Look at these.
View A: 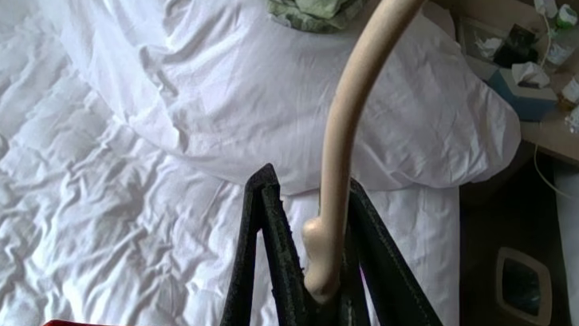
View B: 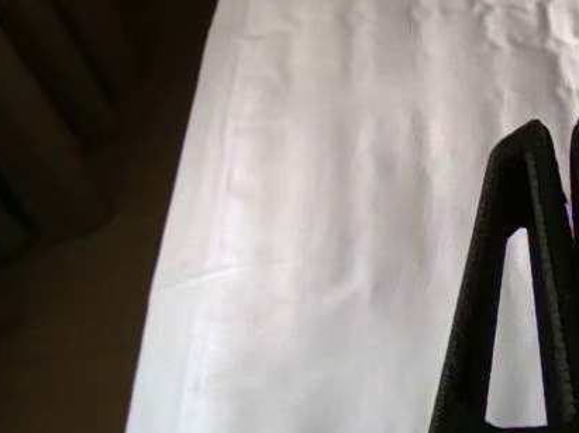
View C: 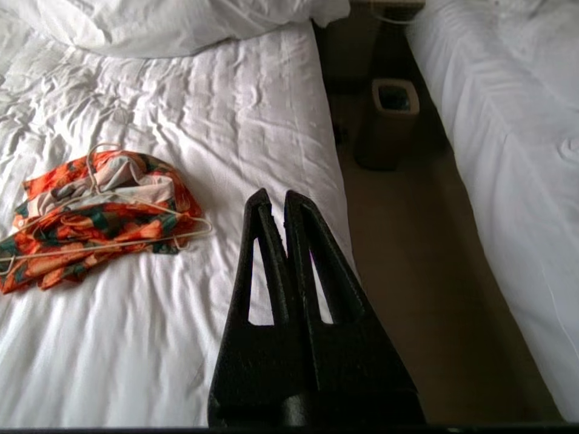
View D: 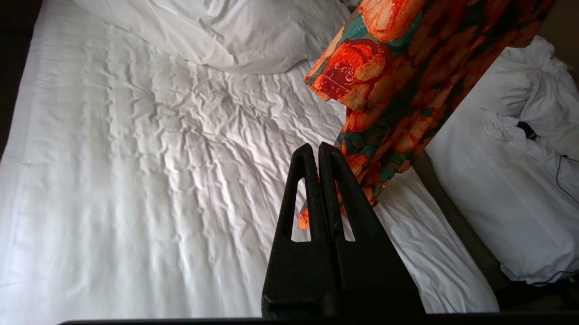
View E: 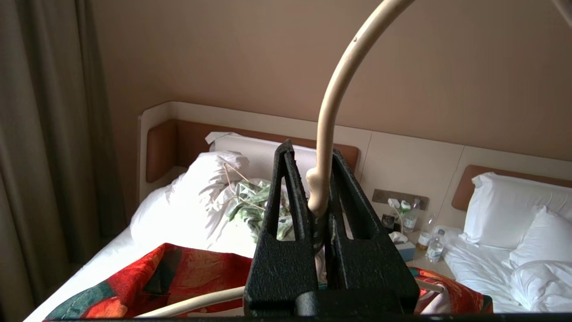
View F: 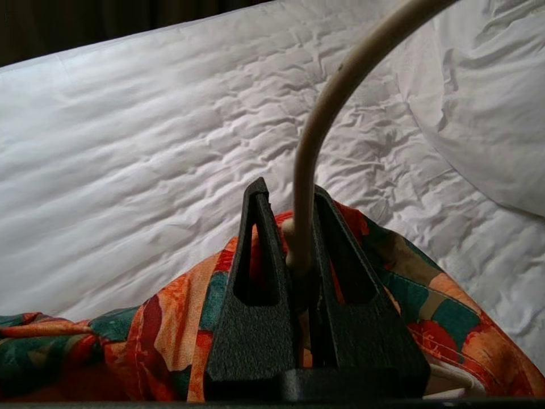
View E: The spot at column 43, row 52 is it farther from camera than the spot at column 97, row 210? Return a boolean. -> False
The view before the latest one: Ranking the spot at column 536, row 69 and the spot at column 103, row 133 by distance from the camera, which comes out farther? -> The spot at column 103, row 133.
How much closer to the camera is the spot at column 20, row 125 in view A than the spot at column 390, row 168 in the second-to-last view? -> 33.7 inches.
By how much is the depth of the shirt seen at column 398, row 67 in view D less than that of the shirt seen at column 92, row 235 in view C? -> 14.1 inches.
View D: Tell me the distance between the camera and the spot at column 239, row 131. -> Around 36.2 inches.
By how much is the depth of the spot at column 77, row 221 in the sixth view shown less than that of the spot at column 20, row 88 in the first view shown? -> 13.8 inches.
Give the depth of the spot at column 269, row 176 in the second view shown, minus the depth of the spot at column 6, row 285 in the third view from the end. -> 10.6 inches.
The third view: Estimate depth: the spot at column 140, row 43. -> Around 40.3 inches.
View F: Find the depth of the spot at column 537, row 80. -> Around 29.4 inches.
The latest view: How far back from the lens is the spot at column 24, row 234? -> Around 22.0 inches.
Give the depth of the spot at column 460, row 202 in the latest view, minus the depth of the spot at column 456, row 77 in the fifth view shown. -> -27.3 inches.
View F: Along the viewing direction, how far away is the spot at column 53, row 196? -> Around 23.5 inches.
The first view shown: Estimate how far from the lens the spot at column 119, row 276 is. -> Around 30.2 inches.
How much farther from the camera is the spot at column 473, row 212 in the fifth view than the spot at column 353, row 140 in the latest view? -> 33.6 inches.
